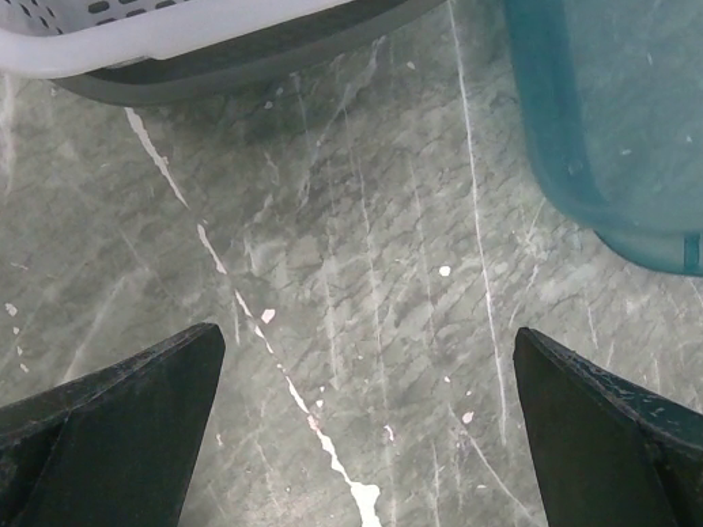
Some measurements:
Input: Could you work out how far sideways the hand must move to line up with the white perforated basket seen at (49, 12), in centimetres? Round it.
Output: 17 centimetres to the left.
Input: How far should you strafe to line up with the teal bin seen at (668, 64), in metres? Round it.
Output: Should be 0.20 metres to the right.
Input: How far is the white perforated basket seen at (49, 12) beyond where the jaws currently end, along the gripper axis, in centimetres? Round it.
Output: About 18 centimetres, forward only.
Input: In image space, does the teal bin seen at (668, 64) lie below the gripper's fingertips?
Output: No.
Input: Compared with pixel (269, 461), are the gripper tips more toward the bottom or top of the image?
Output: The gripper tips are nearer the top of the image than pixel (269, 461).
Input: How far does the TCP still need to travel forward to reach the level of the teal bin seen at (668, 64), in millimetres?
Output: Still 293 millimetres.
